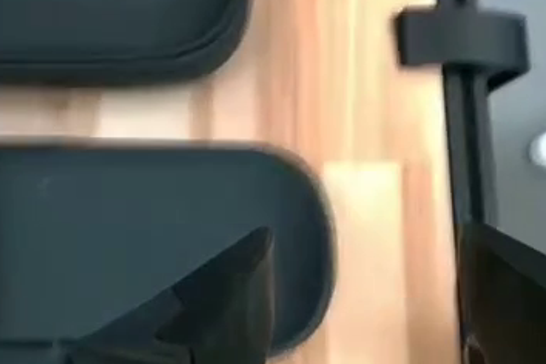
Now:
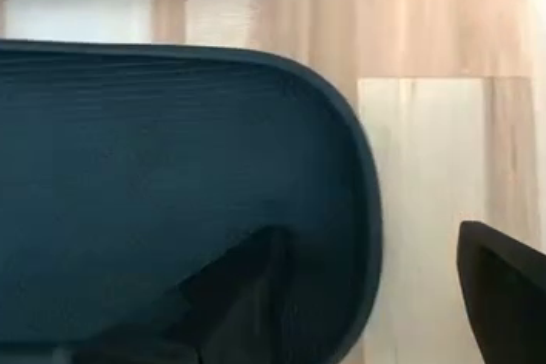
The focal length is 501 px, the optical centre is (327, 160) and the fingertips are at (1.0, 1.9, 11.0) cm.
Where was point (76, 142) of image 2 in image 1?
[144, 208]
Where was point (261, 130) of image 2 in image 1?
[261, 198]
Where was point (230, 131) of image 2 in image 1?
[242, 199]
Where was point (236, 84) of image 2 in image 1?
[246, 169]
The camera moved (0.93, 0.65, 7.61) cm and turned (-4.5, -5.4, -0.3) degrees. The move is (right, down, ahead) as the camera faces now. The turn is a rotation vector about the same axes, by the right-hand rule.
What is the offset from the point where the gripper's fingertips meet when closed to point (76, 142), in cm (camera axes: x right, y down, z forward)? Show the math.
Match in image 1: (144, 208)
Lens distortion: small
Corrected for the turn = (144, 208) rotated by (4.5, 5.4, 0.3) degrees = (196, 167)
Parallax in x = 196 - 76 = 120 px
Pixels from centre = 196 - 327 = -131 px
Depth = (focal length * move right - pixels from centre * move ahead) / parallax = (501 * 0.93 - (-131) * 7.61) / 120 = (465.93 - (-996.91)) / 120 = 1462.84 / 120 = 12.2 cm
Right of the camera = (x - centre x) * depth / focal length = (76 - 327) * 12.2 / 501 = -6.1 cm
Down from the camera = (y - centre y) * depth / focal length = (142 - 160) * 12.2 / 501 = -0.4 cm
From the fingertips = (right, down, depth) - fingertips = (-6.1, -0.4, 12.2) - (1.0, 1.9, 11.0) = (-7.1, -2.3, 1.2) cm
Would closing now pinch that exact spot? no
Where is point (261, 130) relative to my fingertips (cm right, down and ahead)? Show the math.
Match in image 1: (261, 198)
Lens distortion: small
Corrected for the turn = (261, 198) rotated by (4.5, 5.4, 0.3) degrees = (309, 158)
Parallax in x = 309 - 261 = 48 px
Pixels from centre = 309 - 327 = -18 px
Depth = (focal length * move right - pixels from centre * move ahead) / parallax = (501 * 0.93 - (-18) * 7.61) / 48 = (465.93 - (-136.98)) / 48 = 602.91 / 48 = 12.6 cm
Right of the camera = (x - centre x) * depth / focal length = (261 - 327) * 12.6 / 501 = -1.7 cm
Down from the camera = (y - centre y) * depth / focal length = (130 - 160) * 12.6 / 501 = -0.8 cm
From the fingertips = (right, down, depth) - fingertips = (-1.7, -0.8, 12.6) - (1.0, 1.9, 11.0) = (-2.7, -2.7, 1.6) cm
Would closing now pinch that exact spot? no
